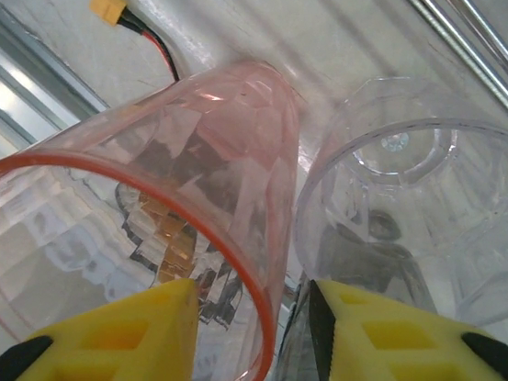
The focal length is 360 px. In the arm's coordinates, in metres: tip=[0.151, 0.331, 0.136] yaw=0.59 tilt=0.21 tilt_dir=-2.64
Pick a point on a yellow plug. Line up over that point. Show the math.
Yellow plug: pixel (106, 5)
Where the gripper would land: (297, 134)
Gap right in the image ≈ -0.103 m
Gap up in the image ≈ 0.068 m
Image right, in the arm's axes = (cos(yaw), sin(yaw)) = (cos(0.59), sin(0.59)) = (0.831, 0.556)
Image up, in the arm's axes = (-sin(yaw), cos(yaw)) = (-0.556, 0.831)
Move = gap right × image right + gap up × image up = -0.103 × (0.831, 0.556) + 0.068 × (-0.556, 0.831) = (-0.123, -0.001) m
New position = tip + move = (0.151, 0.331) + (-0.123, -0.001) = (0.028, 0.330) m
Distance to move = √((-0.123)² + (-0.001)²) = 0.123 m
Lined up before the move (within 0.02 m)? 0.123 ≥ 0.02, so no
